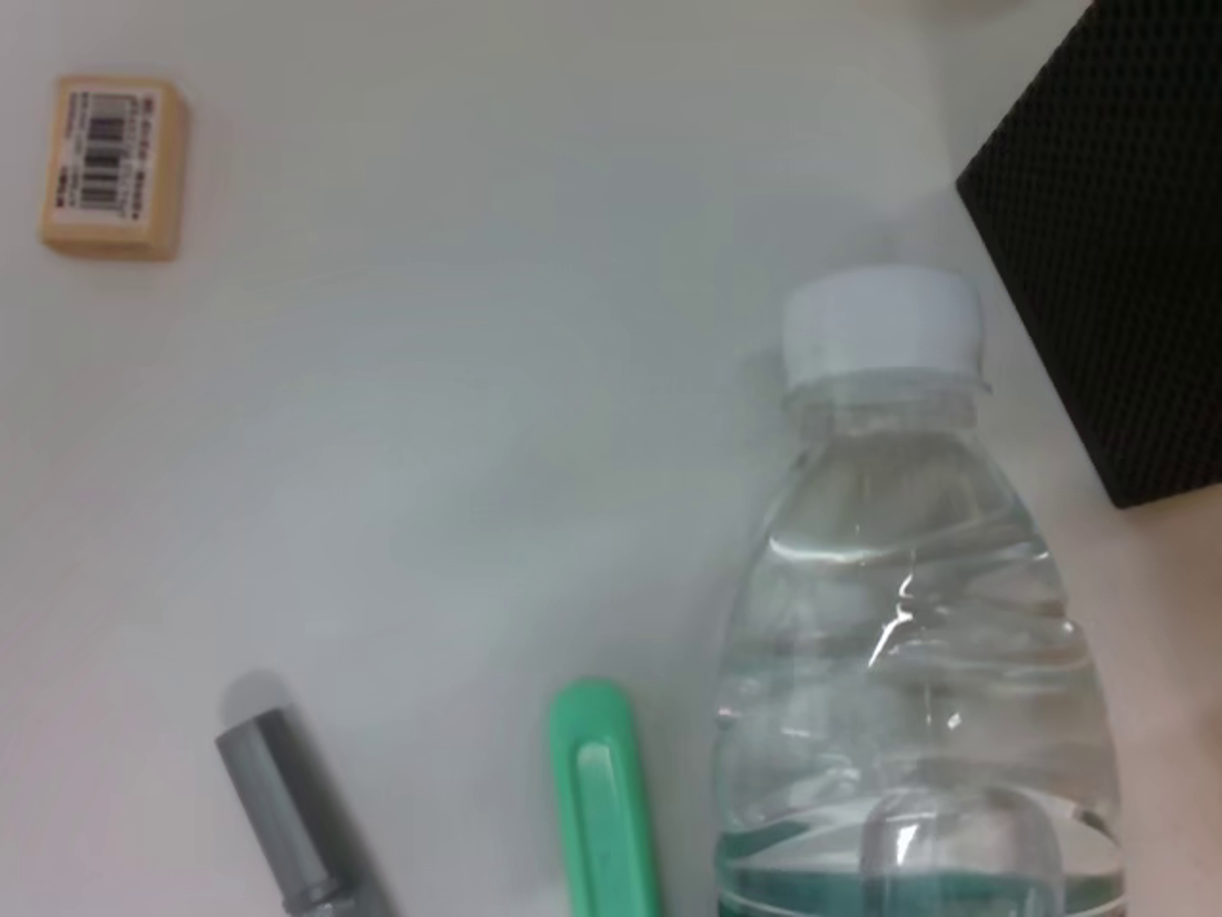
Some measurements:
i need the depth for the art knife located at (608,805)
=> 20.1 cm
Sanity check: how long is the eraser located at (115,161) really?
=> 3.4 cm
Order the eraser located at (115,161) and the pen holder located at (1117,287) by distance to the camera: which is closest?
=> the pen holder
